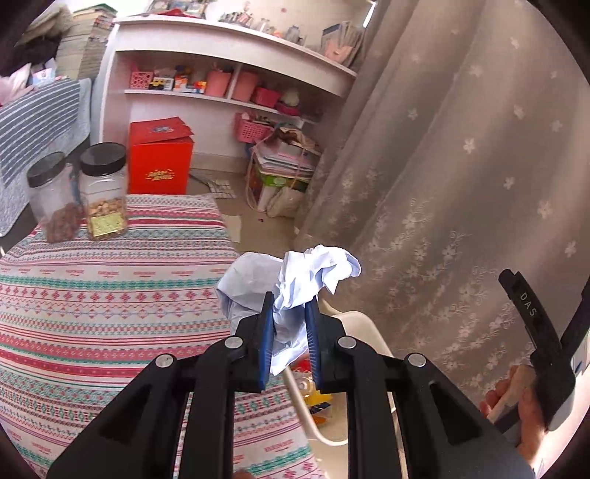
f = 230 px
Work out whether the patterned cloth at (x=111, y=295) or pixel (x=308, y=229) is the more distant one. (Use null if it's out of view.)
Pixel (x=308, y=229)
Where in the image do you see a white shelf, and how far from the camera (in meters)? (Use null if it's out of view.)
(x=229, y=55), 0.527 meters
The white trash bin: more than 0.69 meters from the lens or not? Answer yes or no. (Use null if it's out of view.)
No
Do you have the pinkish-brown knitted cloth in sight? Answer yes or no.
No
